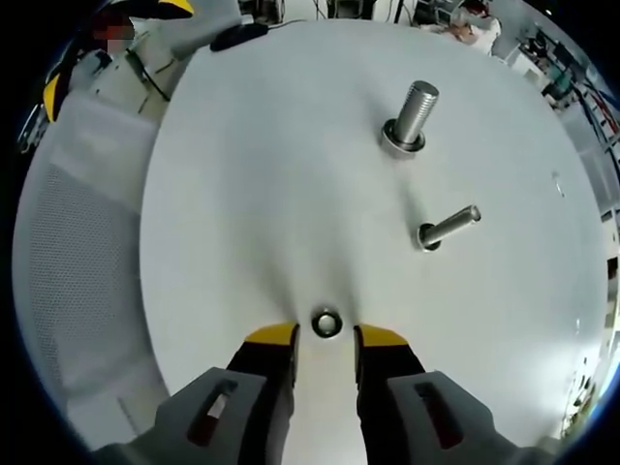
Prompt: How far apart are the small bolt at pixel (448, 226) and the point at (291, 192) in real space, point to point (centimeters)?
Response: It's about 10.7 cm.

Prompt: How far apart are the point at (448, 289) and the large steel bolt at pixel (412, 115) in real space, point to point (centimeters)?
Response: It's about 12.6 cm.

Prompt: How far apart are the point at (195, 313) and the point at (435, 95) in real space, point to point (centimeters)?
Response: It's about 22.2 cm.

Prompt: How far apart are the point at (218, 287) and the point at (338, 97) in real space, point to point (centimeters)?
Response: It's about 20.1 cm.

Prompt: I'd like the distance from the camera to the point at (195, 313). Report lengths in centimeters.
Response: It's about 12.6 cm away.

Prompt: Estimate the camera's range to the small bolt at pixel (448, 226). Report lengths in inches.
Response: Somewhere near 4.0 in.

